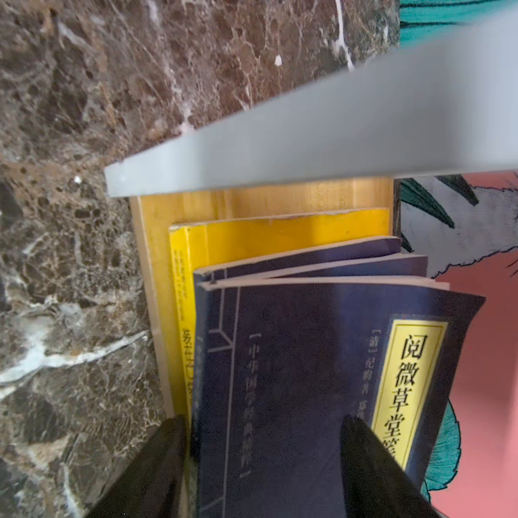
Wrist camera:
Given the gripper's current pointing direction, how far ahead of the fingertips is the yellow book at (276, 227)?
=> About 63 millimeters.
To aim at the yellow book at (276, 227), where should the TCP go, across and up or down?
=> Roughly 9 millimeters right and 44 millimeters up.
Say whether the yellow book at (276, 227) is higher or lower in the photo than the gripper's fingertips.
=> The yellow book at (276, 227) is higher in the photo.
